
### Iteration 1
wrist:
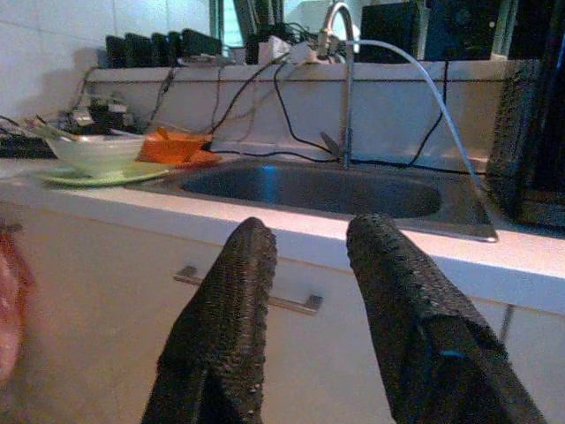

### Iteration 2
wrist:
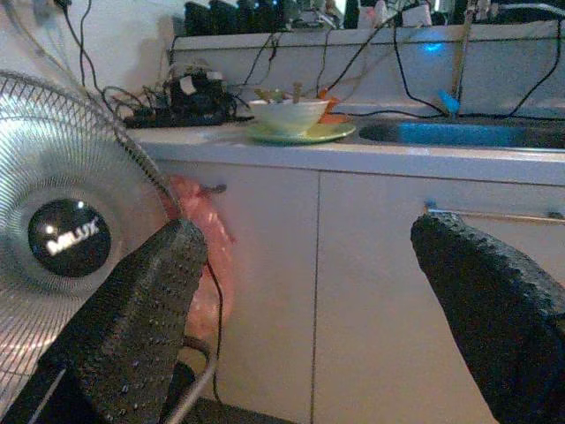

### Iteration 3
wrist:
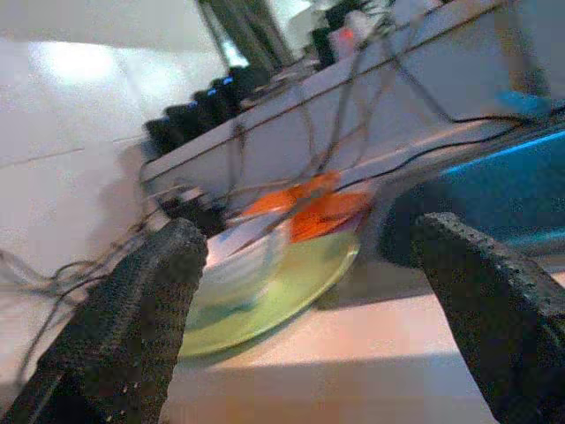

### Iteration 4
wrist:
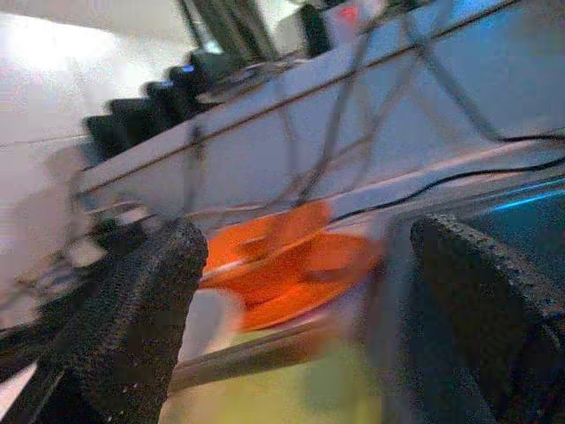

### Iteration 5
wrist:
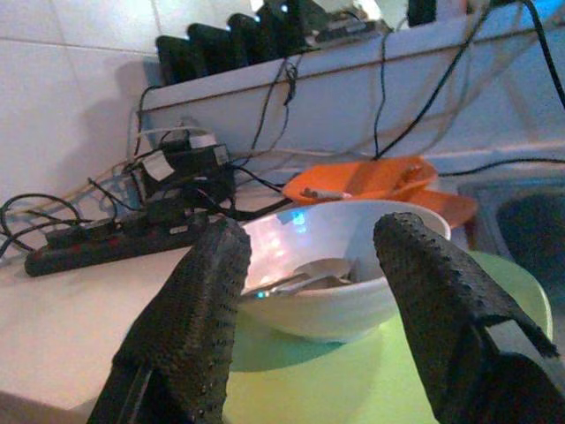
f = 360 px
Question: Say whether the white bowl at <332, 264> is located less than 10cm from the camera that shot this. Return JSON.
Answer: {"answer": false}

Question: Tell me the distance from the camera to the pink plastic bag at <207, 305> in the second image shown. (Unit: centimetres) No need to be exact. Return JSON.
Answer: {"answer_cm": 69}

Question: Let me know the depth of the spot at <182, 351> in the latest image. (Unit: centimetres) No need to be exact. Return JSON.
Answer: {"answer_cm": 6}

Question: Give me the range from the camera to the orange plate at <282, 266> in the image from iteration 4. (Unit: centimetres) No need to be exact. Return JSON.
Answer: {"answer_cm": 34}

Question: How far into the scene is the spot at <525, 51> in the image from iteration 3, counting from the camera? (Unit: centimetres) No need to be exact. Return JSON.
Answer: {"answer_cm": 54}

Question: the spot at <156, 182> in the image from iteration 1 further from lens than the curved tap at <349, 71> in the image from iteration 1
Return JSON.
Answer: {"answer": false}

